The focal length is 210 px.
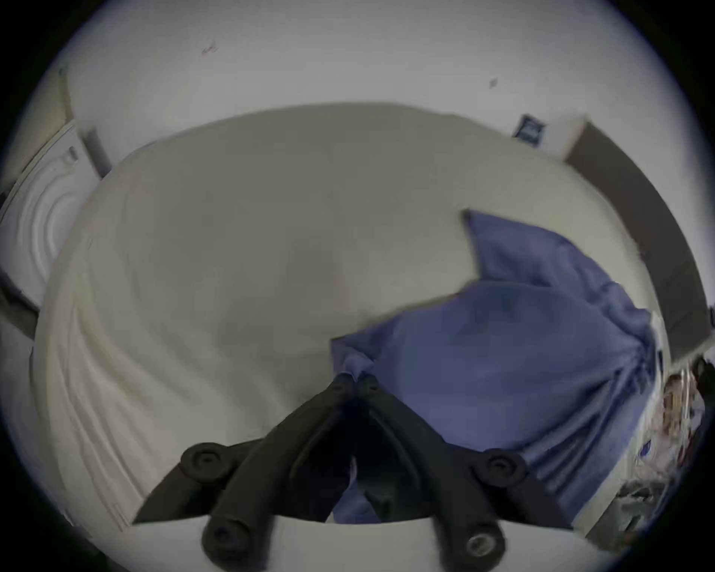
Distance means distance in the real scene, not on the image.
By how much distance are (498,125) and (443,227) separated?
2.831ft

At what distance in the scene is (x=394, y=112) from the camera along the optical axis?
0.514 metres

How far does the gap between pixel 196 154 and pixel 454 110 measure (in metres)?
0.845

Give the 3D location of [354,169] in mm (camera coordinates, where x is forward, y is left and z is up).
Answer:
(281, 4, 169)

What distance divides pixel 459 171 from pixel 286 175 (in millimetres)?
288

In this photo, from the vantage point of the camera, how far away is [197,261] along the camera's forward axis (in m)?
0.186

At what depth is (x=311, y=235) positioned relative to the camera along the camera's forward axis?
0.688 ft

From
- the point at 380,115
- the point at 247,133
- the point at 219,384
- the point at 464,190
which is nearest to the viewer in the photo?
the point at 219,384

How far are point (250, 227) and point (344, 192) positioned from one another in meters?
0.120

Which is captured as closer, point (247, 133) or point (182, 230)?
point (182, 230)

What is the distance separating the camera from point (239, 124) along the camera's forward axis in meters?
0.449

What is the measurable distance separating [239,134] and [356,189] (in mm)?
413

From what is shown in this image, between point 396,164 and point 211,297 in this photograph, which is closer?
point 211,297

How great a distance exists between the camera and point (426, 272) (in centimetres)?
19.7

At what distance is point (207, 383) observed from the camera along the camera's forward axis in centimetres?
13.2

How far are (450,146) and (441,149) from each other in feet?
0.152

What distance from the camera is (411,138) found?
0.375 m

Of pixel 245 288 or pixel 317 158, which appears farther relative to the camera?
pixel 317 158

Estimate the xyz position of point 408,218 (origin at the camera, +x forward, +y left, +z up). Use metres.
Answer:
(0.233, -0.058, 0.078)

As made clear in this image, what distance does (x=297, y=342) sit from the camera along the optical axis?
0.157m

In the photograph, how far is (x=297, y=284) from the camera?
0.181m

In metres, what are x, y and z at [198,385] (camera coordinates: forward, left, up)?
(0.130, 0.131, -0.081)

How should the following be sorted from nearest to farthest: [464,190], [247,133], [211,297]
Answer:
[211,297]
[464,190]
[247,133]
